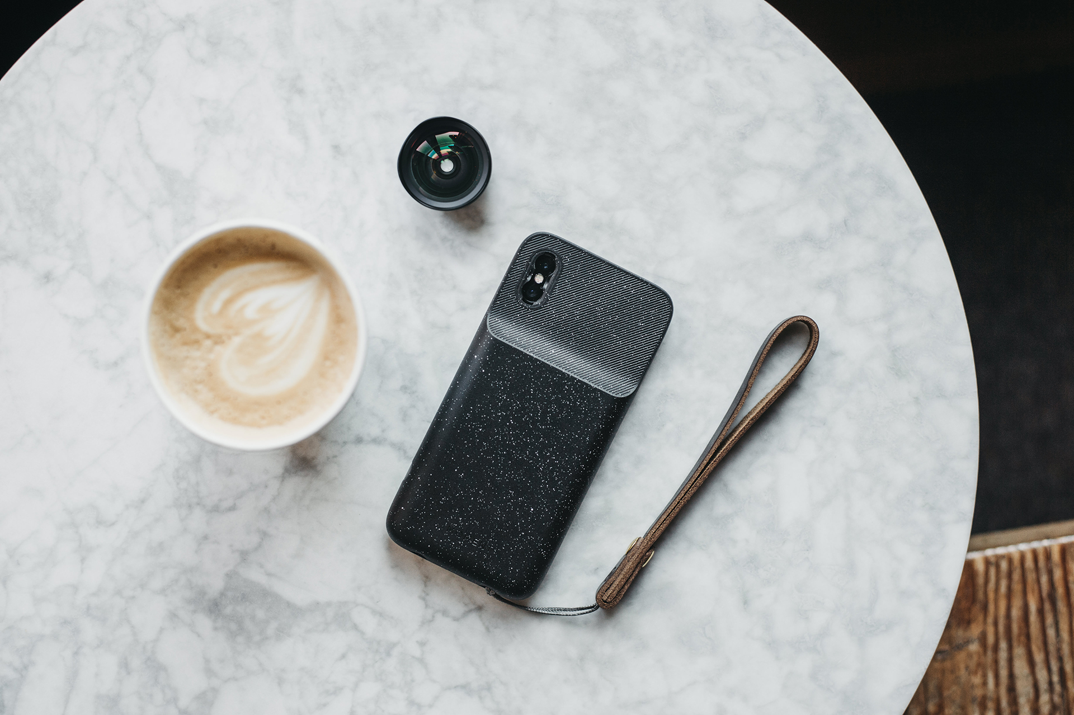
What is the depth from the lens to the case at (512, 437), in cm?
66.2
